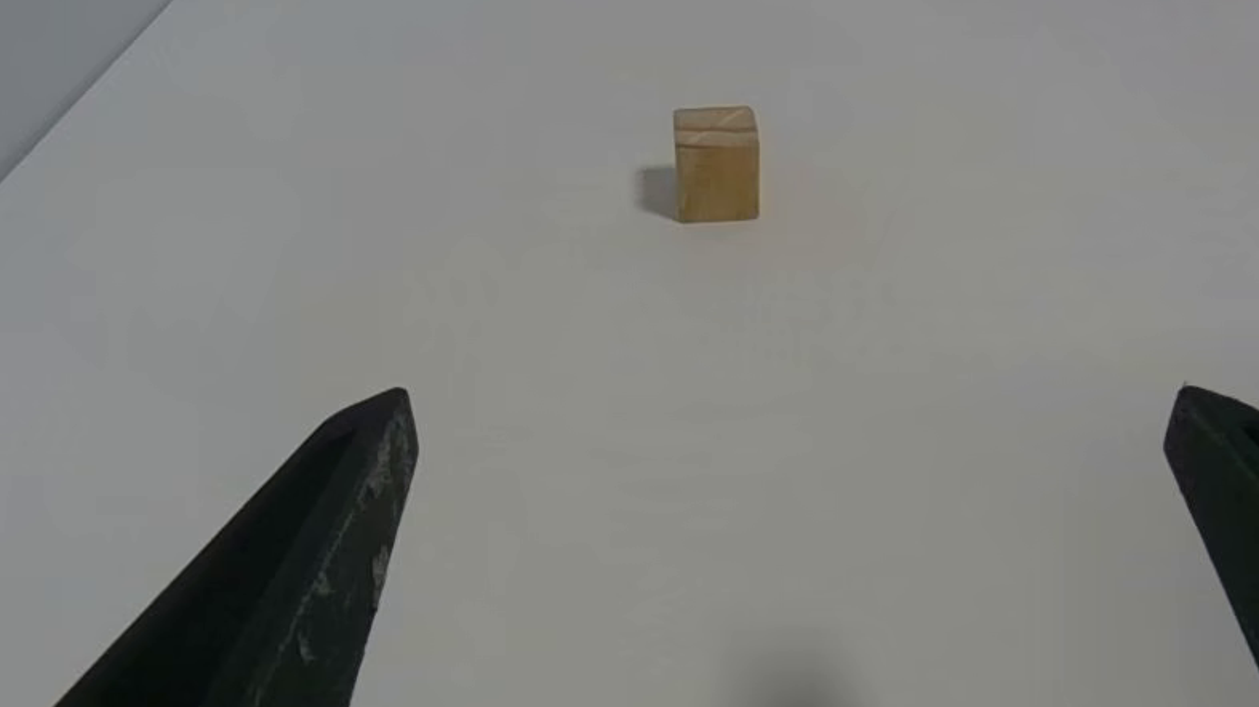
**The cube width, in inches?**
1.0 inches

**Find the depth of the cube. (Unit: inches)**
12.0 inches

